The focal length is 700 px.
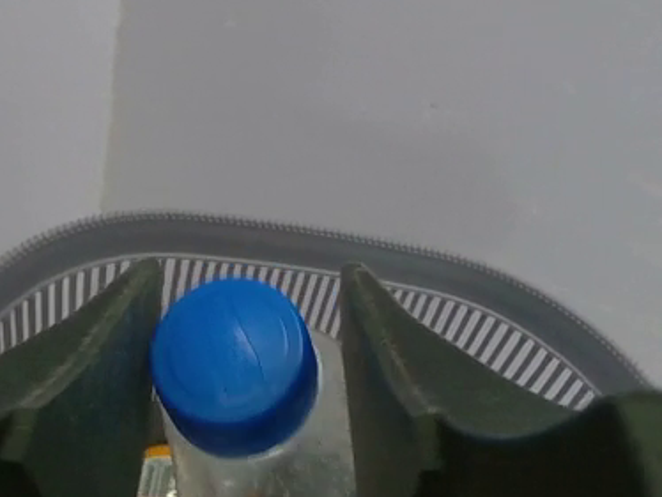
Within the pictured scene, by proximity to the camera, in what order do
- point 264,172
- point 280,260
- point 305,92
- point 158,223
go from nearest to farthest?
point 158,223
point 280,260
point 305,92
point 264,172

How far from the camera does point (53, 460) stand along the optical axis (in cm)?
7.9

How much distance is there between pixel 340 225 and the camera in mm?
444

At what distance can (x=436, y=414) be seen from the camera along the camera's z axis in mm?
73

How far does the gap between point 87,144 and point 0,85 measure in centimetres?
10.3

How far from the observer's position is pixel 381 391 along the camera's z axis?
3.69 inches

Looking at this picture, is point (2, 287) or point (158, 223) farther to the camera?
point (158, 223)

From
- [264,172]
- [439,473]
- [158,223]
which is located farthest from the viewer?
[264,172]

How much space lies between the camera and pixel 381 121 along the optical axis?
39.9cm

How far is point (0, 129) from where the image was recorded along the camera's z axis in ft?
1.20

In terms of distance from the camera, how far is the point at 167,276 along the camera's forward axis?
267 millimetres

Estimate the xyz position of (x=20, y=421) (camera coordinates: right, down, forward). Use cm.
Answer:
(-3.1, 1.7, 6.9)

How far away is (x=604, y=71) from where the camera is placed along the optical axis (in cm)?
34.5

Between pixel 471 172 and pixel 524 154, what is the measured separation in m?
0.03

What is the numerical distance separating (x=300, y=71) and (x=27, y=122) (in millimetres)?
161

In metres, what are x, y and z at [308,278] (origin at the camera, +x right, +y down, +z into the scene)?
(-0.009, 0.012, 0.288)

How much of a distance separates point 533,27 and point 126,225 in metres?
0.22

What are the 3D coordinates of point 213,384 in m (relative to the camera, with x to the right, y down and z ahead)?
(-0.020, 0.023, 0.117)

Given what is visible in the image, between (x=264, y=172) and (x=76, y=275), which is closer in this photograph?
(x=76, y=275)

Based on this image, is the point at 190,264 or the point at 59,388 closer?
the point at 59,388

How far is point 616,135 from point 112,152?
322mm

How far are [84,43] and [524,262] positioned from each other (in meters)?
0.29

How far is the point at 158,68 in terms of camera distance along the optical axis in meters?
0.43
